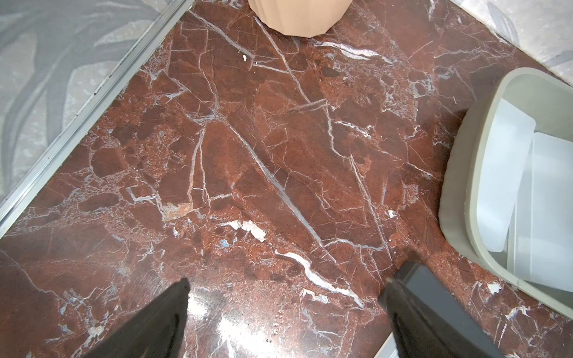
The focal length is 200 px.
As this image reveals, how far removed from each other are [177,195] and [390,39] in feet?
1.223

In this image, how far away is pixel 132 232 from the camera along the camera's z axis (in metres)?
0.223

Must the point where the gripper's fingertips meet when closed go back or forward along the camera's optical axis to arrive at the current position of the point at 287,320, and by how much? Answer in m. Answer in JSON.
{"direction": "forward", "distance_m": 0.137}

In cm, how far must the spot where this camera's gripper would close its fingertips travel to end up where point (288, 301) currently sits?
16.4

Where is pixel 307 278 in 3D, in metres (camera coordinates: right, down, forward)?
(0.026, 0.114, 0.242)

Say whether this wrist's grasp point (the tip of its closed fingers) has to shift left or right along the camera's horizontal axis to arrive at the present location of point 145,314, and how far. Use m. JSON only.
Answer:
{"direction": "left", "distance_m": 0.051}

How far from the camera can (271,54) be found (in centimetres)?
27.9

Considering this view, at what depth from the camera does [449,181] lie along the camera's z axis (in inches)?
10.47

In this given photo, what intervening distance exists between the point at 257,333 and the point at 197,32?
35.9 centimetres

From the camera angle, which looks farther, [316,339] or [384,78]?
[384,78]

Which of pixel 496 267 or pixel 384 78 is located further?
pixel 384 78

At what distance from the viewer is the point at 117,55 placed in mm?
285

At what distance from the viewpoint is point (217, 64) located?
0.873 feet

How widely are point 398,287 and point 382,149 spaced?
23.0cm

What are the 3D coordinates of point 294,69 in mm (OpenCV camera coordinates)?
(13, -142, 281)

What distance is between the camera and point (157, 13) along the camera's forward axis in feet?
1.000

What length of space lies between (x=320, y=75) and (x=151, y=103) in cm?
22.5

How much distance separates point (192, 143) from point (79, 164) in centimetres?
12.2

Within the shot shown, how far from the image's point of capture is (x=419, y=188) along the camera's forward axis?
0.281 meters

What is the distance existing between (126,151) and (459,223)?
39.9cm

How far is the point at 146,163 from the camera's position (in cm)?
23.6

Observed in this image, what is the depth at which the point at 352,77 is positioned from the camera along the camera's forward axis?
292 mm

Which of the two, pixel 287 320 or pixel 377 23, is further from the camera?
pixel 377 23

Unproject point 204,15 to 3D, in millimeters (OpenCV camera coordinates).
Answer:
(-110, -209, 274)

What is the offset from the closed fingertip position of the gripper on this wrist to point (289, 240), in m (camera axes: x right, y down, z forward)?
(0.005, 0.021, 0.151)
